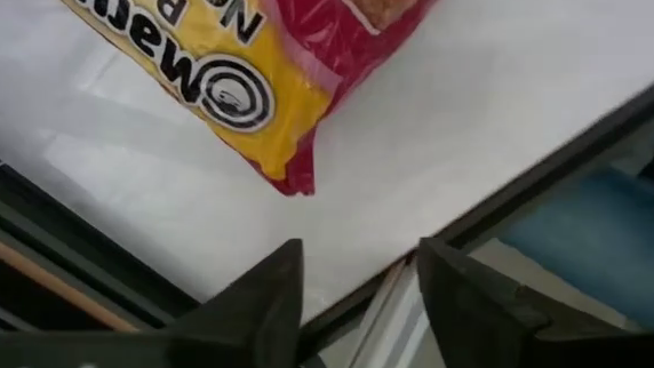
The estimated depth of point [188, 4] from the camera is 9.3 centimeters.
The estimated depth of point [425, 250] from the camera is 9.4 centimeters.
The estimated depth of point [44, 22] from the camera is 12.9 centimeters.
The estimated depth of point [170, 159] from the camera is 15.2 centimeters.
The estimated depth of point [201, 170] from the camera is 15.5 centimeters.
